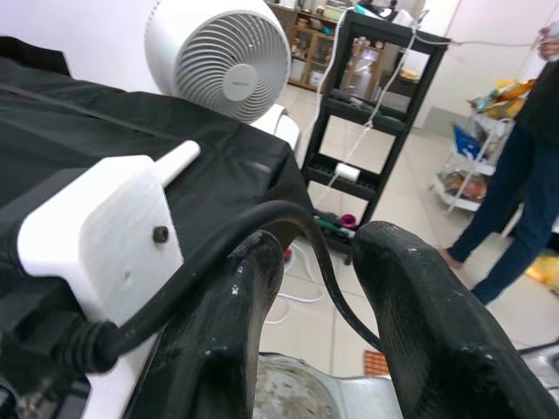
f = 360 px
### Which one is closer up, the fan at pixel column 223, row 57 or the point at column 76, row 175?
The point at column 76, row 175.

